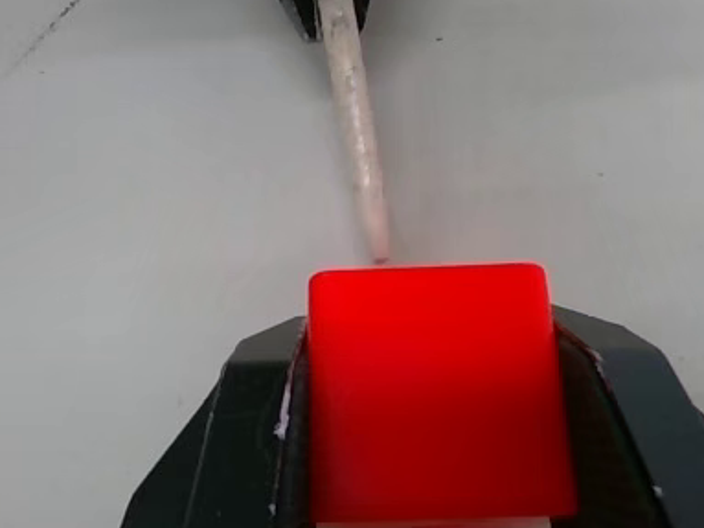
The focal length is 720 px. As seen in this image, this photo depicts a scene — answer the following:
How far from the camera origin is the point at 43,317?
0.345 ft

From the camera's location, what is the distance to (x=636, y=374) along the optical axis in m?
0.072

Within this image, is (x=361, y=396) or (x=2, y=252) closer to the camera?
(x=361, y=396)

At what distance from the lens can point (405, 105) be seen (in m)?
0.118

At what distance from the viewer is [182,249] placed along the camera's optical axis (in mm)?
109

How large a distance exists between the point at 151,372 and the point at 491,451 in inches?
1.97

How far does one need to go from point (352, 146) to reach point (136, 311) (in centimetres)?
4.0

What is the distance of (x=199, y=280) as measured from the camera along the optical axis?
10.7 centimetres

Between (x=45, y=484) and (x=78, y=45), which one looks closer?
(x=45, y=484)

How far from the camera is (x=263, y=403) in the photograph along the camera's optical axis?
0.232 ft

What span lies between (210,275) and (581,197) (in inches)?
2.28

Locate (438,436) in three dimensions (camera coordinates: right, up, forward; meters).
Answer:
(0.009, -0.019, 0.077)

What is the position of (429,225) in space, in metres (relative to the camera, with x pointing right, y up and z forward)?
(0.012, 0.006, 0.109)

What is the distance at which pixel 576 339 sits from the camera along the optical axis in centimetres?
8.0

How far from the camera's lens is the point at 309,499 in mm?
75

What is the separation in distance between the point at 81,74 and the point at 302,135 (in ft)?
0.133

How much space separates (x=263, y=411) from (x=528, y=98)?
0.245ft

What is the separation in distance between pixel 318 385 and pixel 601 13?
3.45 inches

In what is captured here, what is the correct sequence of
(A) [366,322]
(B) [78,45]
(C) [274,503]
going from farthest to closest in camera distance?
1. (B) [78,45]
2. (A) [366,322]
3. (C) [274,503]

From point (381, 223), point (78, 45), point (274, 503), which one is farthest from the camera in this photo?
point (78, 45)

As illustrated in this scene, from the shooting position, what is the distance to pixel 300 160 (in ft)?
0.377

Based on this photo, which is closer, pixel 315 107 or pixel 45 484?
pixel 45 484

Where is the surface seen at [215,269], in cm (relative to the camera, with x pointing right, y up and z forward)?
(-2.0, -0.1, 10.7)
